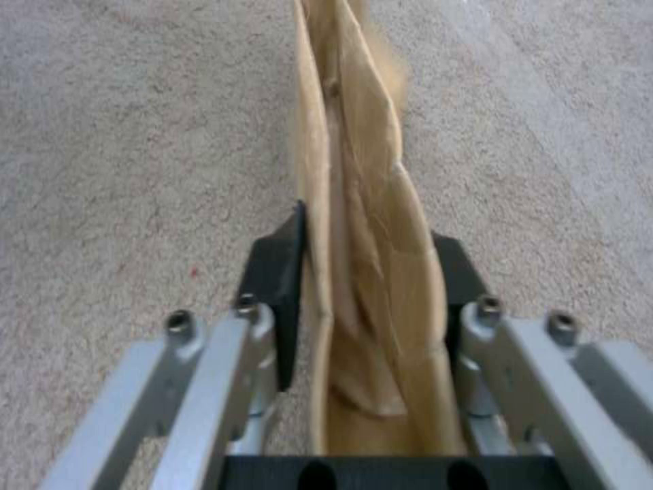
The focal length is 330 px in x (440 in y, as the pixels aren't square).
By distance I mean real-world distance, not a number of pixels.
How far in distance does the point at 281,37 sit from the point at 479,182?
0.155m

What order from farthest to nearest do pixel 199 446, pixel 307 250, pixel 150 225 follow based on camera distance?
pixel 150 225 → pixel 307 250 → pixel 199 446

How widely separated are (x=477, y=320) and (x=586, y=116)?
0.258 metres

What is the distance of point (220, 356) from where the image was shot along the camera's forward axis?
0.068 meters

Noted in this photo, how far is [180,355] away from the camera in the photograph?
0.074 m

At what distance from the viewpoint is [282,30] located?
0.234 m

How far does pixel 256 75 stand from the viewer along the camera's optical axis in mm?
213

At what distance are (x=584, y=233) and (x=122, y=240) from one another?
27.5 cm

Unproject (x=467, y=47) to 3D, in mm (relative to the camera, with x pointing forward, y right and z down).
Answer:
(271, 114, -122)

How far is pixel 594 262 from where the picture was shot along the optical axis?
21.1cm

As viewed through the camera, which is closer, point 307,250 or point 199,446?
point 199,446

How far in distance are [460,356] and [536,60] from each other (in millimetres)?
272

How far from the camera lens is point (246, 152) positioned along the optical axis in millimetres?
191

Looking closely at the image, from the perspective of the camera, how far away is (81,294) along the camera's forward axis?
15.0cm

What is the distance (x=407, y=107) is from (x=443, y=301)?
0.178 m

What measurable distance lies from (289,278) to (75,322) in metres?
0.117

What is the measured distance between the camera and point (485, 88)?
25.4cm

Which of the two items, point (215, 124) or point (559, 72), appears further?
point (559, 72)

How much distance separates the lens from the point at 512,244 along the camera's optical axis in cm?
20.8

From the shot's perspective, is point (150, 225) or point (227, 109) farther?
point (227, 109)

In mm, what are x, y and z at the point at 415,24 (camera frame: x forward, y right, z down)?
(279, 73, -139)

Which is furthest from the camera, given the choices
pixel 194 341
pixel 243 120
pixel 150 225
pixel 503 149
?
pixel 503 149

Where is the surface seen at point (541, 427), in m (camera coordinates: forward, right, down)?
(0.060, 0.039, 0.025)
